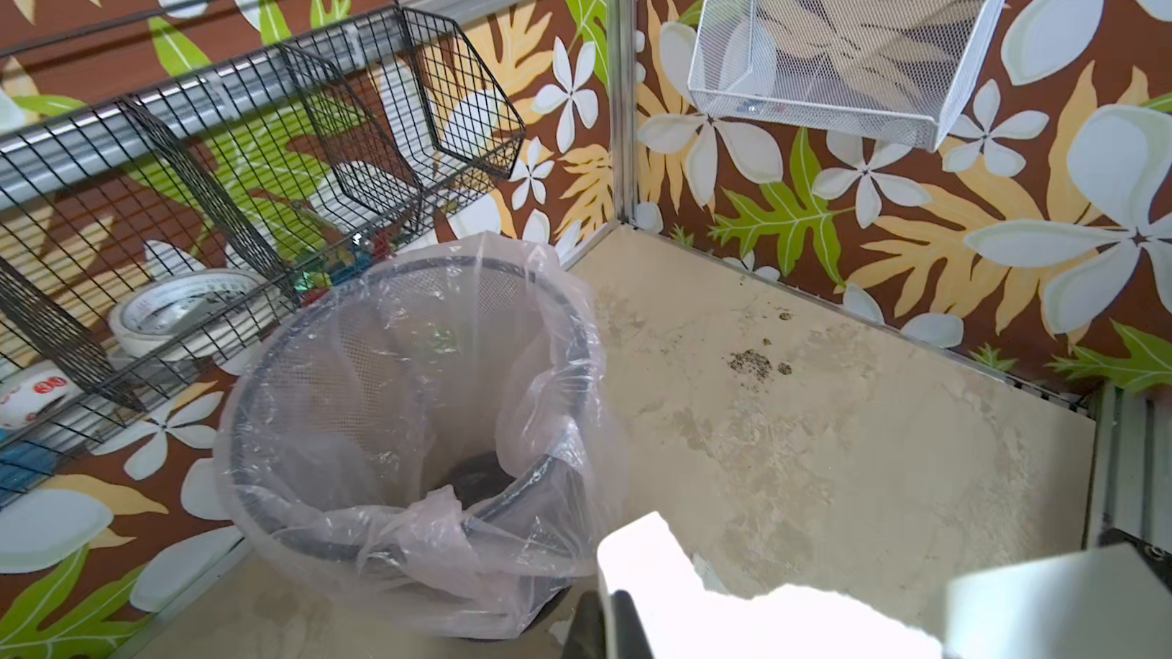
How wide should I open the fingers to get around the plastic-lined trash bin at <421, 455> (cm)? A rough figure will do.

About 22 centimeters across.

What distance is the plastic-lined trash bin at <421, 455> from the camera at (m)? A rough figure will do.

I'd estimate 0.48 meters.

